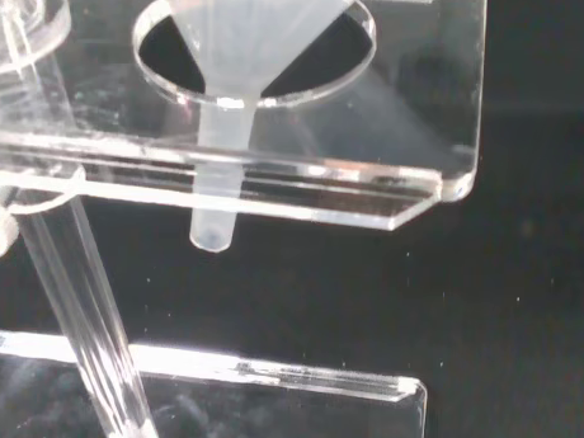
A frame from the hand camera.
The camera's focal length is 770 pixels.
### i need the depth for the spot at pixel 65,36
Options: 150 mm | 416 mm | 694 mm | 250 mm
150 mm

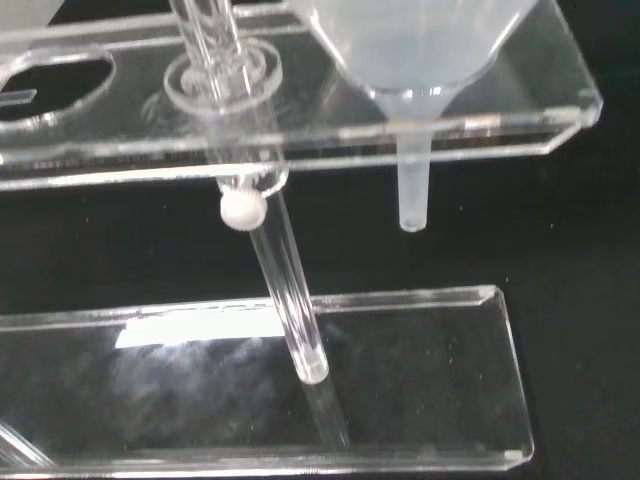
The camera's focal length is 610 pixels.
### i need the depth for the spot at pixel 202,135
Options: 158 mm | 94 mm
158 mm

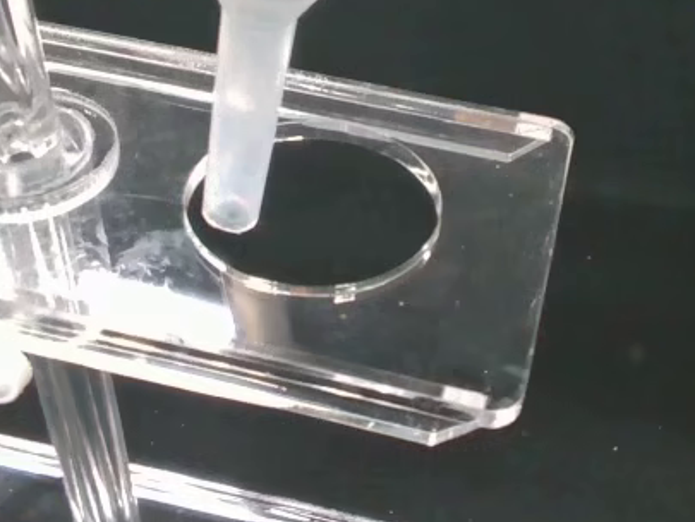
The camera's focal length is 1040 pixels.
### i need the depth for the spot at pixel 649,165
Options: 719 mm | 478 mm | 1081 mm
478 mm

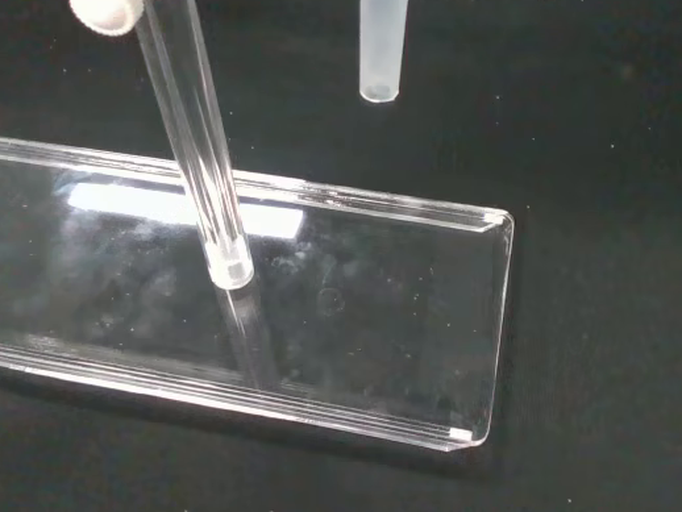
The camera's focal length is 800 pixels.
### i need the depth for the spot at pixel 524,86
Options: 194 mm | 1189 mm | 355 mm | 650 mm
355 mm

